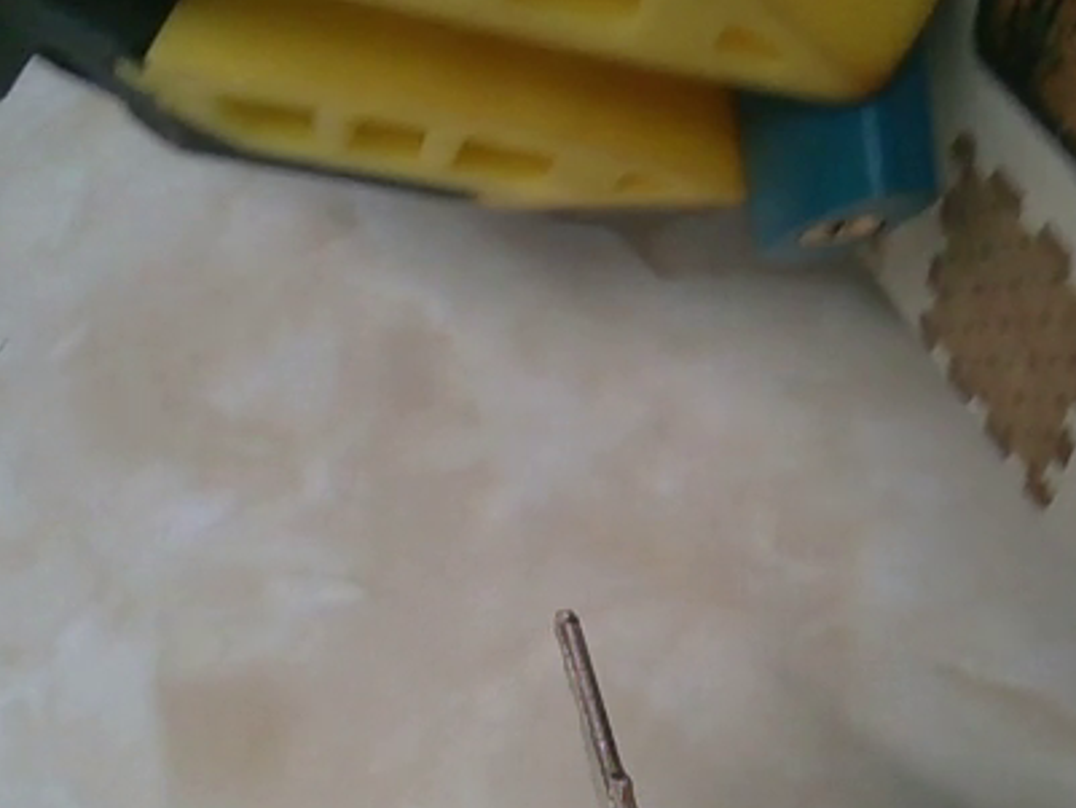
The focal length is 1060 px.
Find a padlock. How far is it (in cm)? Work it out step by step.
Pixel: (835, 167)
Endpoints: (746, 182), (932, 130)
Span in the image = √((932 - 746)² + (182 - 130)²) = 193 px
Physical span ≈ 1.9 cm
Depth = focal length · physical span / span in the image = 1060 · 1.9 / 193 = 10.4 cm
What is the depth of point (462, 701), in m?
0.149
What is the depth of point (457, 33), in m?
0.099
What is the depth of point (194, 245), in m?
0.207
